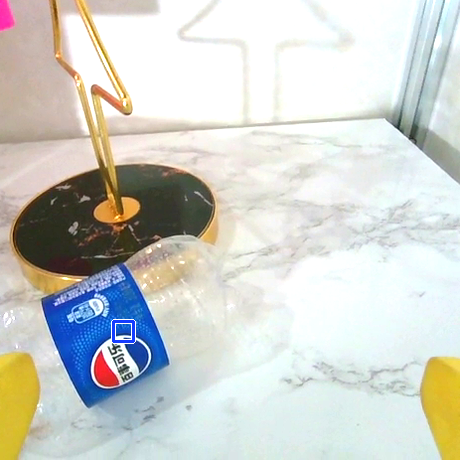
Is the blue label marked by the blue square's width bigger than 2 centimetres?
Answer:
yes
